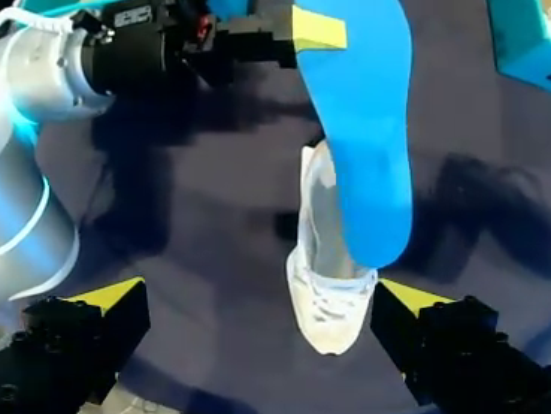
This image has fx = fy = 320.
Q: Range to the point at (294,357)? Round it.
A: 45 cm
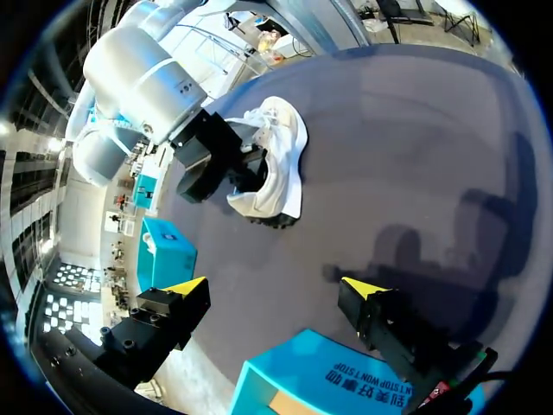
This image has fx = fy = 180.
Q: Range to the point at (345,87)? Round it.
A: 30 cm
